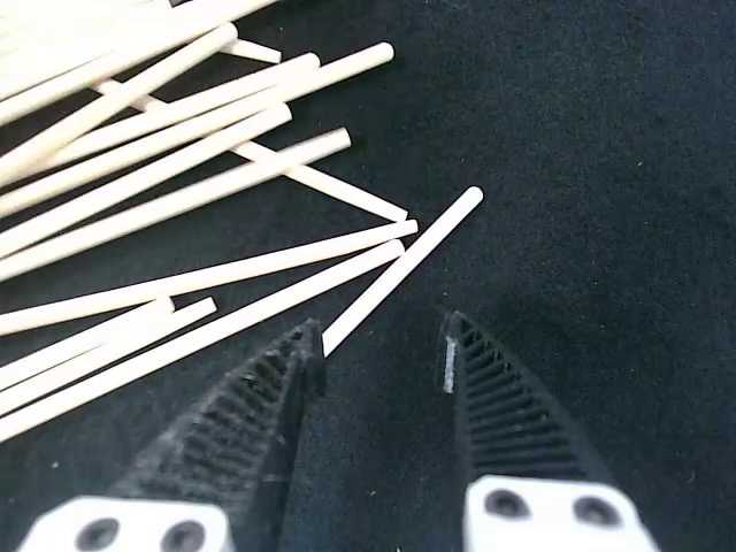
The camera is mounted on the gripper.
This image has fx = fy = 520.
What's the straight distance from the black table at [599, 171] over to the lone chopstick at [403, 269] (m)? Answer: Roughly 0.078 m
What's the distance from my viewpoint to the black table at [599, 171] (m)? Answer: Roughly 0.182 m
Can you tell how far the lone chopstick at [403, 269] is from the camera (m)? Answer: Roughly 0.170 m
How much distance separates the camera from the surface at [589, 235] (m)? Answer: Roughly 0.178 m
What is the Euclidean distance between the surface at [188, 330] and the surface at [423, 153] (m)? Answer: Roughly 0.096 m
Judging from the image, how far is the surface at [132, 165] from the surface at [643, 409] (m)? Answer: Roughly 0.183 m
